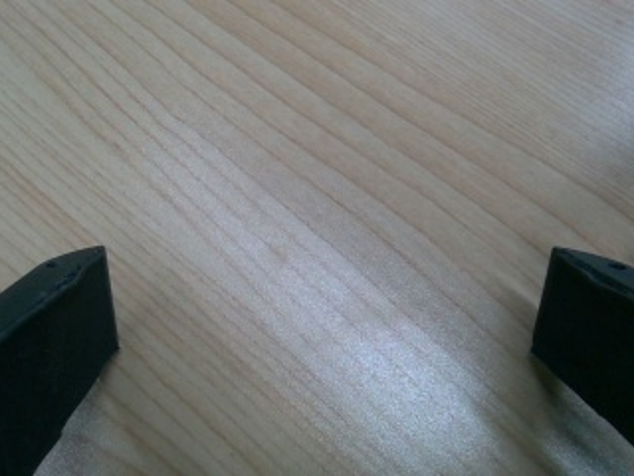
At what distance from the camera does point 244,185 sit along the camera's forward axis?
0.372 ft

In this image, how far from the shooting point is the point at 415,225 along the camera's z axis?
0.112 m

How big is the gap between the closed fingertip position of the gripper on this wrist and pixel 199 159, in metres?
0.043

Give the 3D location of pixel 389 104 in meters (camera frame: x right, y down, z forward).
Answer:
(0.021, -0.039, 0.129)

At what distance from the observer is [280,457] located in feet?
0.282

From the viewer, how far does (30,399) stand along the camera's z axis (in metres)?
0.058

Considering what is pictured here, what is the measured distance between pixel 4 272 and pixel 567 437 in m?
0.131

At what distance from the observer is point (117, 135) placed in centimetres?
11.8

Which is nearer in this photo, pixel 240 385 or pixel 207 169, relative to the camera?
pixel 240 385

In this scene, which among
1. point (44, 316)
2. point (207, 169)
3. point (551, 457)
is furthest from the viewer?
point (207, 169)

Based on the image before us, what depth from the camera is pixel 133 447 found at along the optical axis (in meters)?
0.084

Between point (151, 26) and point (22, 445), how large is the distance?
12.9 cm

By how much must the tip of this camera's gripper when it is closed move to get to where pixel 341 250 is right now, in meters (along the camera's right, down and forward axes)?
(0.006, -0.003, -0.006)

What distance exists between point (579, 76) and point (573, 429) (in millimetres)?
104

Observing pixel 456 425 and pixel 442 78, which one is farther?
pixel 442 78

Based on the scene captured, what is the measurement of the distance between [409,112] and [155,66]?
0.259ft

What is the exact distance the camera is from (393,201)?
4.49 inches

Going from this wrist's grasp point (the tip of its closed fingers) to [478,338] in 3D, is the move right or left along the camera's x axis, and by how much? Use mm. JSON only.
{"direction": "right", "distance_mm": 36}

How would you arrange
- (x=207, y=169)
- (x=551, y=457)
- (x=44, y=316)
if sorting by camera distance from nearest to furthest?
1. (x=44, y=316)
2. (x=551, y=457)
3. (x=207, y=169)

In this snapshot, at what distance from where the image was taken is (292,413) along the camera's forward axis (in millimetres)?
90

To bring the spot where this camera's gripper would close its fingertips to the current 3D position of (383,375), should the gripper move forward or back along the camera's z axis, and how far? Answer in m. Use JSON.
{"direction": "back", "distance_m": 0.018}

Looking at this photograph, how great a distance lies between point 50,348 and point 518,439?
0.090 meters

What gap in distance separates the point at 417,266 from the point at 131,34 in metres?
0.116

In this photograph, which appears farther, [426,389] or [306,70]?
[306,70]

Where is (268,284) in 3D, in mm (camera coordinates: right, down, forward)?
(-12, 11, 102)

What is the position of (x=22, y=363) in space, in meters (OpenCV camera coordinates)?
(-0.041, 0.018, 0.057)

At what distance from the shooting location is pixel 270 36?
0.139 m
